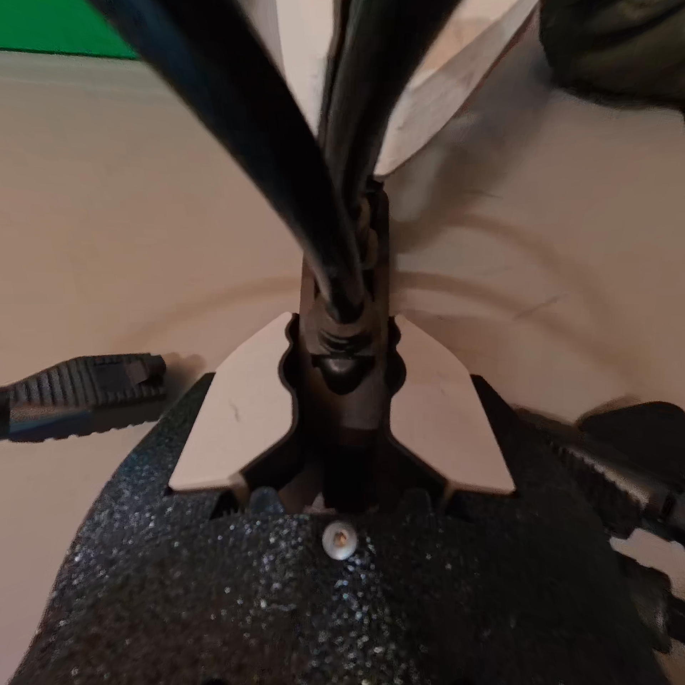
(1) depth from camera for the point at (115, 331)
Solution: about 149 mm
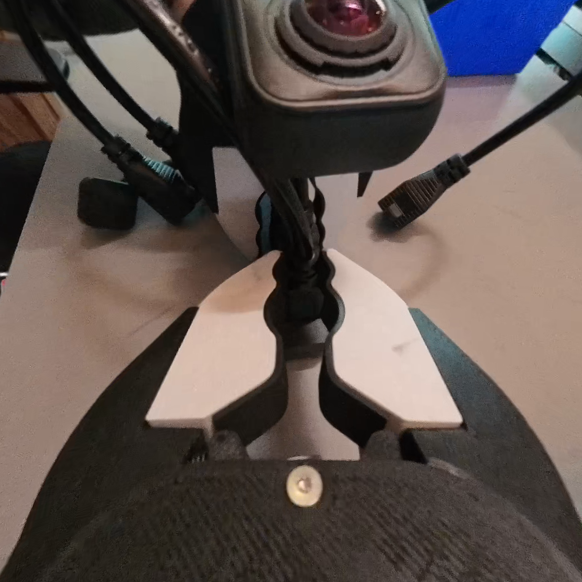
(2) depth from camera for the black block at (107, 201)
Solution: about 211 mm
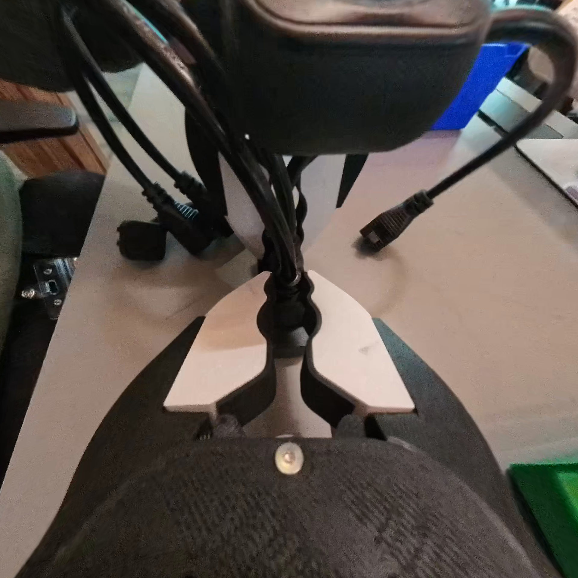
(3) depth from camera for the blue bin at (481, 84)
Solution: about 337 mm
